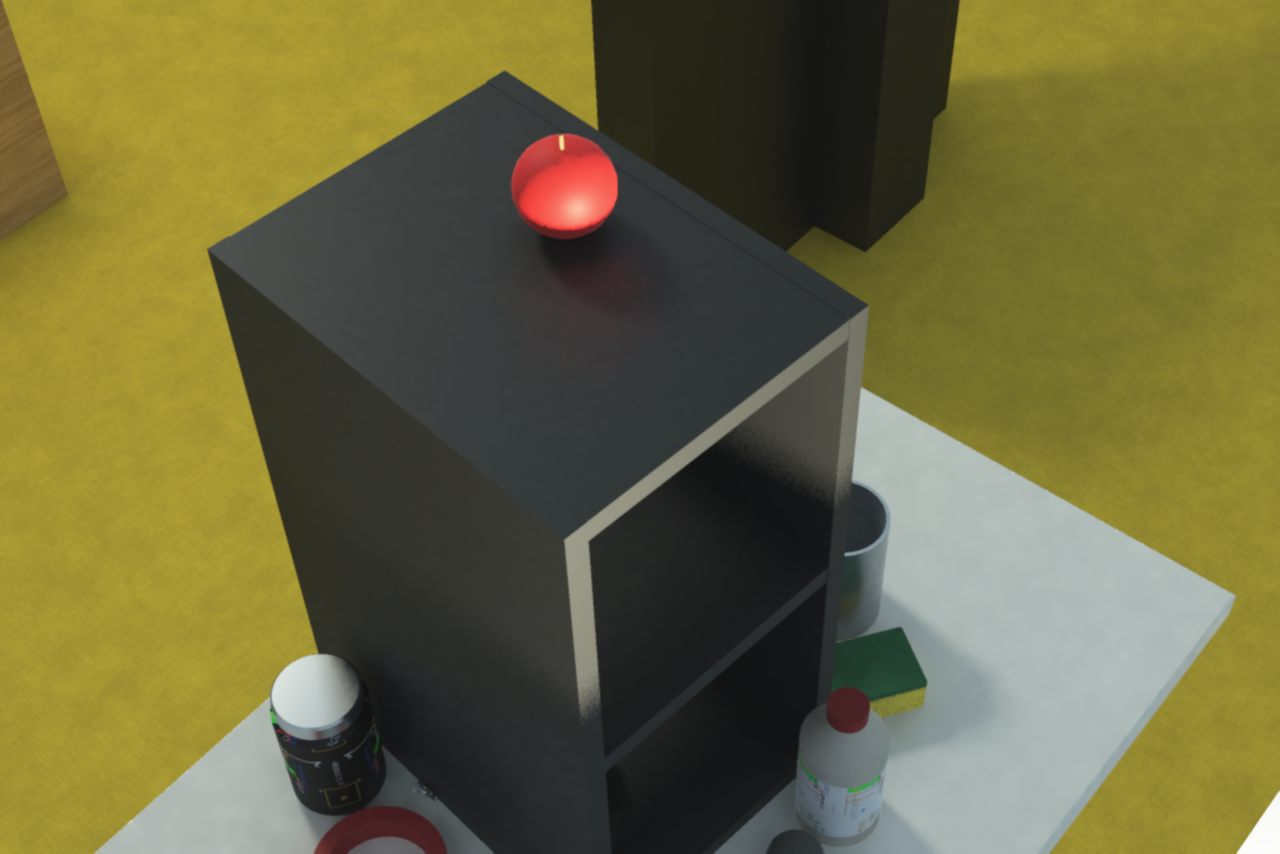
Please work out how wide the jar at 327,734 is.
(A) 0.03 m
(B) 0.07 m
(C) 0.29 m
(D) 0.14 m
(B)
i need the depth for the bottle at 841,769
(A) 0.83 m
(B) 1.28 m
(B)
